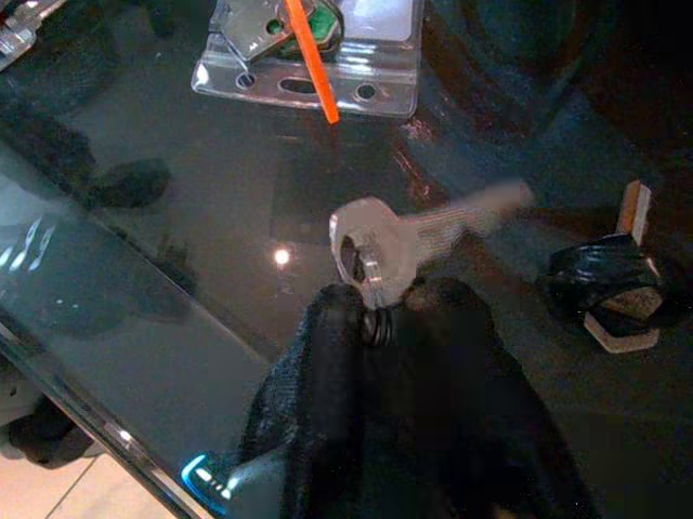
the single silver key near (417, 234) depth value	10.8 cm
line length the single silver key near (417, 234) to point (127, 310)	7.5 cm
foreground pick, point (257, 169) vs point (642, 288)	point (642, 288)
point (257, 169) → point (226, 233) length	1.9 cm
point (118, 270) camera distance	11.5 cm
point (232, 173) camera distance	11.8 cm
